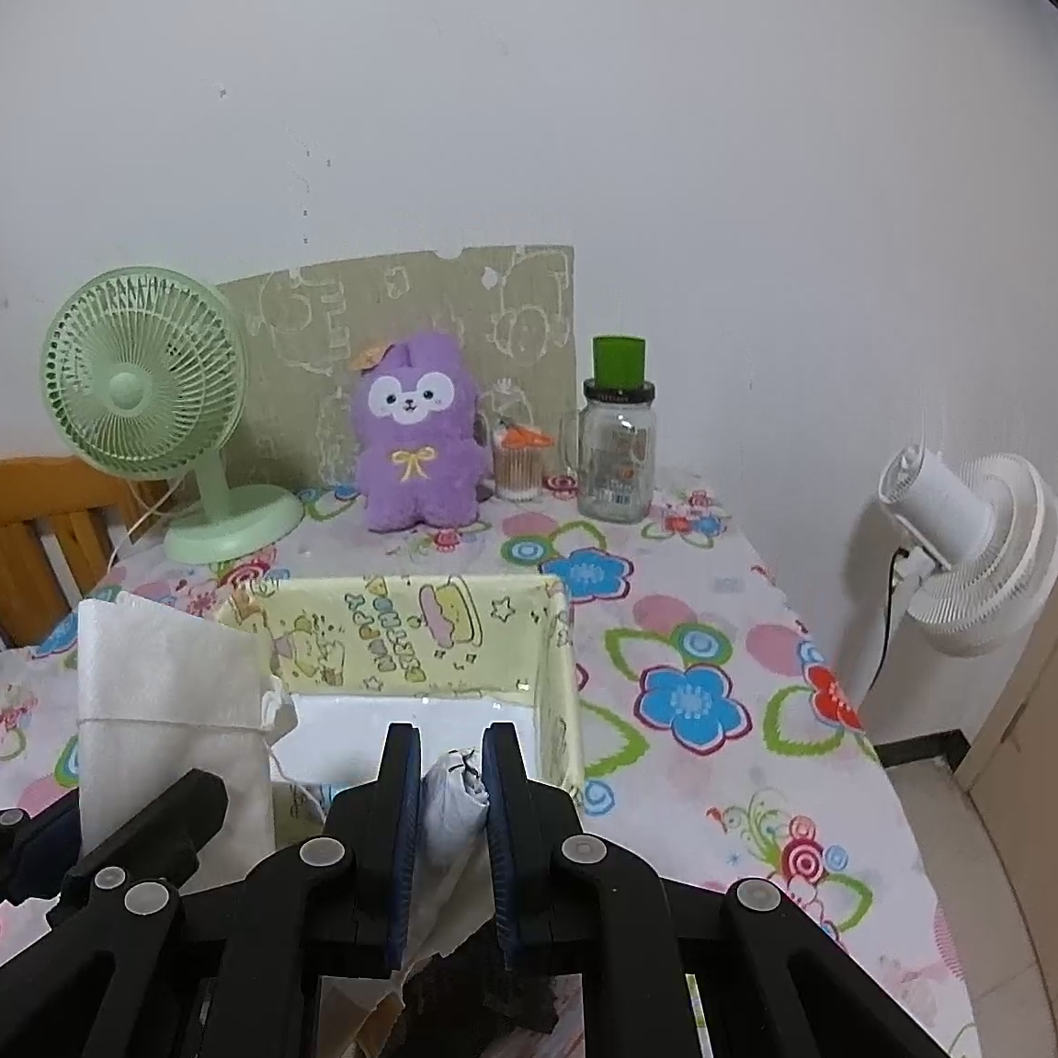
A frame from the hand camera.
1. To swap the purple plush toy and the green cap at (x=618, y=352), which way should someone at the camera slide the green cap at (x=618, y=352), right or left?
Left.
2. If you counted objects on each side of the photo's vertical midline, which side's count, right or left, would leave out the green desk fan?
Right.
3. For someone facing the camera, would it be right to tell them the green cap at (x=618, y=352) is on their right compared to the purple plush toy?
No.
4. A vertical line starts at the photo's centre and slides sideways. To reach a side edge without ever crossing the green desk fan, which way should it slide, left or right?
Right.
